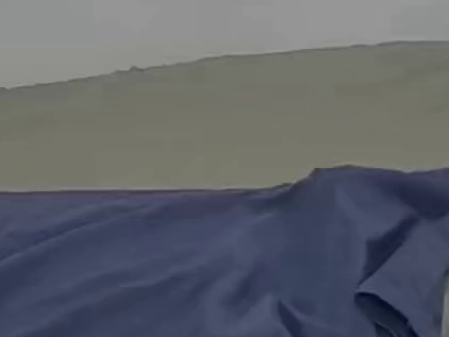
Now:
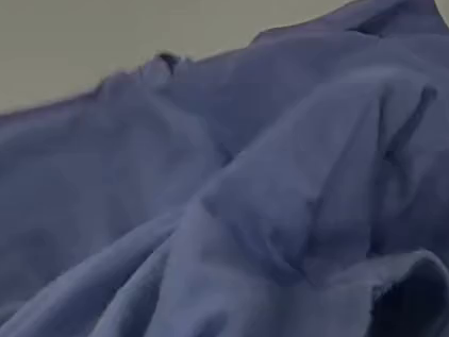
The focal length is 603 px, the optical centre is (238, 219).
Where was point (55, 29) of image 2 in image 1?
[199, 169]
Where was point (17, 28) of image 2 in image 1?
[164, 164]
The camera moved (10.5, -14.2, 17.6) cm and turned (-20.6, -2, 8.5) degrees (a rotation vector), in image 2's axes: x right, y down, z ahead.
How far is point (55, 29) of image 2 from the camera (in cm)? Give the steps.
Same point in image 1: (199, 169)
Lens distortion: too large to triangulate
Estimated depth ≈ 47.9 cm
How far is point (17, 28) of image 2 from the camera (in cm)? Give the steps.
Same point in image 1: (164, 164)
Lens distortion: too large to triangulate
Estimated depth ≈ 50.7 cm
